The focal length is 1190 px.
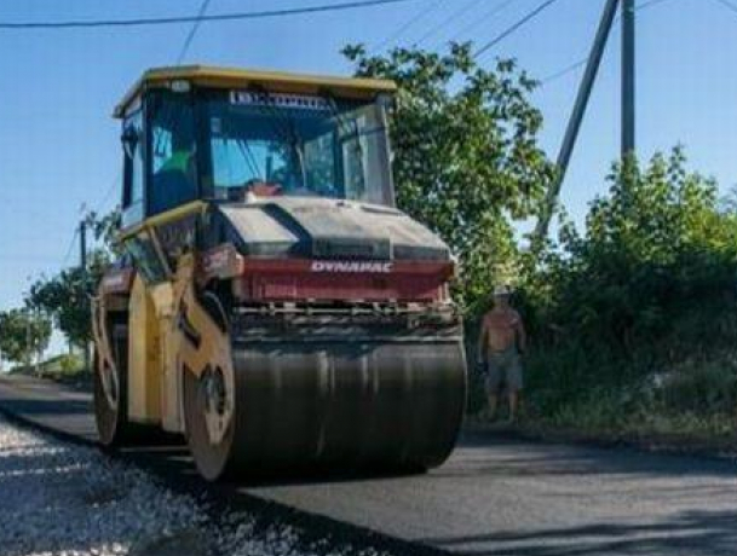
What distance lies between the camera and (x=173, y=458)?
33.9 feet

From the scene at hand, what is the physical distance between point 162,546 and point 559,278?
33.2 feet

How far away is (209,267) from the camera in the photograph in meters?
7.85

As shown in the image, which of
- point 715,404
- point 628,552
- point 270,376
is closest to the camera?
point 628,552

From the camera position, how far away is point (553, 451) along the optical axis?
404 inches

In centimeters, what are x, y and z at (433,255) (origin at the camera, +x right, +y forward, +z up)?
(43, 794, 15)

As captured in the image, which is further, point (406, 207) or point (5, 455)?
point (406, 207)

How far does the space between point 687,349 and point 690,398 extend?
1583 millimetres

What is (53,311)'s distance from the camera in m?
47.4

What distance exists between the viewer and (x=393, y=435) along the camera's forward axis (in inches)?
309

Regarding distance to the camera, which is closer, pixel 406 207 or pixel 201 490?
pixel 201 490

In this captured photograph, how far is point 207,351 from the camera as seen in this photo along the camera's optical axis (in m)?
7.80

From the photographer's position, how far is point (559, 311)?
16.2 metres

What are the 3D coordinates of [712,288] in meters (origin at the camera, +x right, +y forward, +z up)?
(4.22, 14.72, -0.13)

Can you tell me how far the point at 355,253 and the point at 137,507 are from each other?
250 cm

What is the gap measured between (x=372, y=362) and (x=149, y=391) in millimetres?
2657

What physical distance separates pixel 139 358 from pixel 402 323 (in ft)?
9.28

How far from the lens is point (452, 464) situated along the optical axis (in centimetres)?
889

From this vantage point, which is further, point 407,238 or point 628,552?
point 407,238

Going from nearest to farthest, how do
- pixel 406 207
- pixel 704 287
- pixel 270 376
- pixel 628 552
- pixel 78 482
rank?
pixel 628 552 < pixel 270 376 < pixel 78 482 < pixel 704 287 < pixel 406 207

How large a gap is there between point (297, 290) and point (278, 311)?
18 centimetres

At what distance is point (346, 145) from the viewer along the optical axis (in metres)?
8.95

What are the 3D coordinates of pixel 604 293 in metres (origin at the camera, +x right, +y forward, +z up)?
(3.01, 15.28, -0.19)
